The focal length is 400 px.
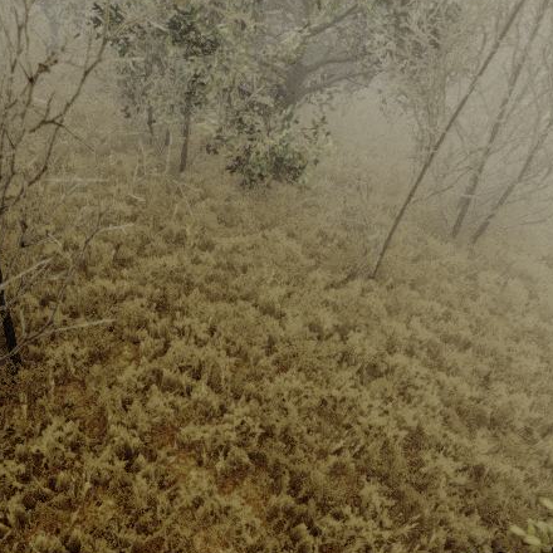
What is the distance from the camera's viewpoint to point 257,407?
5186 millimetres

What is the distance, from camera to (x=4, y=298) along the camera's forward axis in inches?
163

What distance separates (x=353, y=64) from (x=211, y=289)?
39.5 ft

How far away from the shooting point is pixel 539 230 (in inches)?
549

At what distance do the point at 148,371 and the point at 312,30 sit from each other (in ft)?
30.1

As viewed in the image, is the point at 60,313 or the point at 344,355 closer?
the point at 60,313

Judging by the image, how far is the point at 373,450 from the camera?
5.43m

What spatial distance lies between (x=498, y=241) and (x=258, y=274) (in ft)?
26.7

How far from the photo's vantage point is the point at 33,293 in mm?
5922

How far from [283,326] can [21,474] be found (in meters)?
4.40

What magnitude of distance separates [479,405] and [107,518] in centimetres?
568

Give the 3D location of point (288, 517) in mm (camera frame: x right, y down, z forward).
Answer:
(118, 2819, 4700)

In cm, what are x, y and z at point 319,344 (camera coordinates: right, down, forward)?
(65, 109, 647)

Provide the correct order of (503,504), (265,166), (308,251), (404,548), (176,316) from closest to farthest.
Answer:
(404,548) → (503,504) → (176,316) → (265,166) → (308,251)

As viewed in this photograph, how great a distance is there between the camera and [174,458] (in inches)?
180

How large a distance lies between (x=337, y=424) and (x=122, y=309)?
11.9 feet

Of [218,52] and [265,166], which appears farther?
[265,166]

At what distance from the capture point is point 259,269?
25.5 feet

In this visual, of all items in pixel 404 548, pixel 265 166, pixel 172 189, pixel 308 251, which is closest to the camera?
pixel 404 548

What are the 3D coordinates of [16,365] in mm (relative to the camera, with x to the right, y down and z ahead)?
(-3426, 1168, 4886)

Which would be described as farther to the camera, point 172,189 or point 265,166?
point 172,189

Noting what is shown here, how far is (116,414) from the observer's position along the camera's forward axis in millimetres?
4696

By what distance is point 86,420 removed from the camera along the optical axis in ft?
16.1
